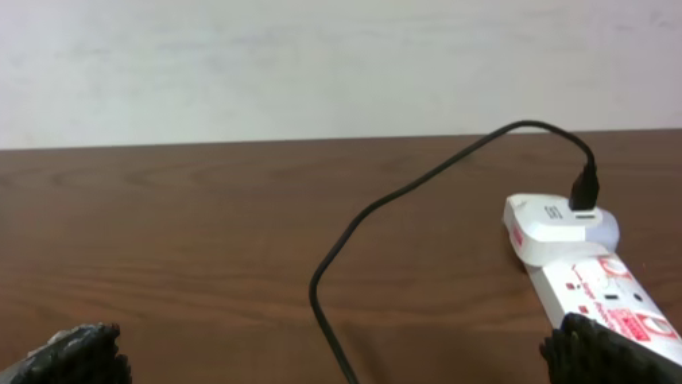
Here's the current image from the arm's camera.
[request] Say the depth of the white adapter @ 558,225. No need to be exact.
[reply] 316 mm
[request] Say the depth of the point at 557,154. No need to be exact.
[reply] 527 mm
[request] Say the depth of the socket @ 609,293. No need to be exact.
[reply] 299 mm
[request] Say the depth of the pale wall @ 299,43. No need to be exact.
[reply] 562 mm
[request] Say the depth of the point at 96,101. No need to be exact.
[reply] 612 mm
[request] Say the depth of the point at 305,202. No need to be exact.
[reply] 476 mm
[request] The point at 539,150 closer than 300 mm to the lens?
[reply] Nope
[request] Taking 700 mm as the threshold, is the point at 500,283 beyond it from the camera?
[reply] Nope
